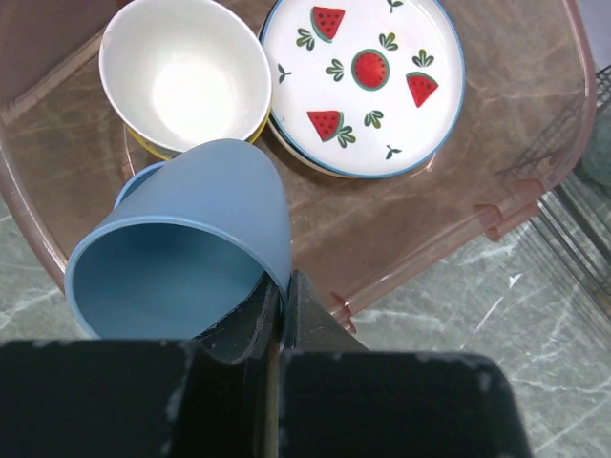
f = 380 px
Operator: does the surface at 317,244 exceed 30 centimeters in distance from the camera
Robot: Yes.
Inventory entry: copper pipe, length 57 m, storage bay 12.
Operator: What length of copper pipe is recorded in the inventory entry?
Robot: The recorded length of copper pipe is 57 m.
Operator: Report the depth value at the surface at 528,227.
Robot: 46.4 centimeters.
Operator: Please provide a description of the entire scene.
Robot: A dark gripper holds a light-blue cup above a translucent pinkish-brown container. Inside the container are a white cup and a white plate decorated with watermelons and green leaves. The container rests on a grey, marble-patterned surface, and part of a metal wire rack is visible at the right.
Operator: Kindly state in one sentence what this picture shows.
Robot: The picture shows a gripper holding a blue cup over a translucent container that holds tableware.
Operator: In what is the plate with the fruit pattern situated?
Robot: In the translucent pinkish-brown container.
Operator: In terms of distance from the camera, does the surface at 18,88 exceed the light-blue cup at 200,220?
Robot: Yes.
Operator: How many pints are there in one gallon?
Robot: There are eight pints in one gallon.
